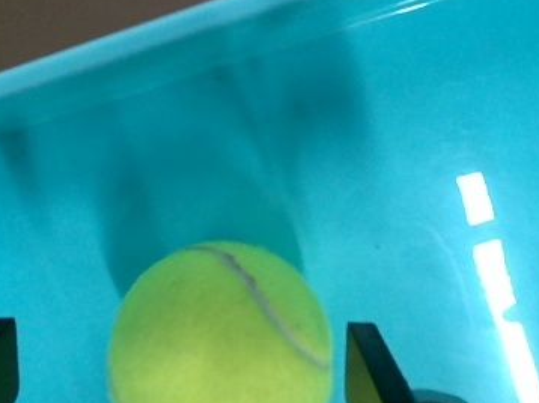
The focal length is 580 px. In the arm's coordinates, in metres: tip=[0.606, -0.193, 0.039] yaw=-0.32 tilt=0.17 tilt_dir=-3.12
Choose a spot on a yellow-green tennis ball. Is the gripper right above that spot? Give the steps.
Yellow-green tennis ball: pixel (219, 355)
Spot straight below the gripper: (186, 337)
Gap right in the picture ≈ 0.013 m
Gap up in the picture ≈ 0.009 m, after correcting for the viewing angle (in raw pixels, the point is below the landing spot)
Picture right, in the arm's axes = (cos(yaw), sin(yaw)) = (cos(-0.32), sin(-0.32)) = (0.949, -0.315)
Picture up, in the arm's axes = (-sin(yaw), cos(yaw)) = (0.315, 0.949)
Move = gap right · picture right + gap up · picture up = 0.013 · (0.949, -0.315) + 0.009 · (0.315, 0.949) = (0.015, 0.004) m
New position = tip + move = (0.606, -0.193) + (0.015, 0.004) = (0.621, -0.189) m
Length of the move = √(0.015² + 0.004²) = 0.016 m
Lined up (within 0.02 m)? 0.016 < 0.02, so yes
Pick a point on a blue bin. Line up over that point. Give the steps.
Blue bin: pixel (450, 115)
Spot straight below the gripper: (186, 337)
Gap right in the picture ≈ 0.075 m
Gap up in the picture ≈ 0.059 m
Picture right, in the arm's axes = (cos(yaw), sin(yaw)) = (cos(-0.32), sin(-0.32)) = (0.949, -0.315)
Picture up, in the arm's axes = (-sin(yaw), cos(yaw)) = (0.315, 0.949)
Move = gap right · picture right + gap up · picture up = 0.075 · (0.949, -0.315) + 0.059 · (0.315, 0.949) = (0.090, 0.032) m
New position = tip + move = (0.606, -0.193) + (0.090, 0.032) = (0.696, -0.161) m
Length of the move = √(0.090² + 0.032²) = 0.096 m
Lined up before the move (within 0.02 m)? 0.096 ≥ 0.02, so no
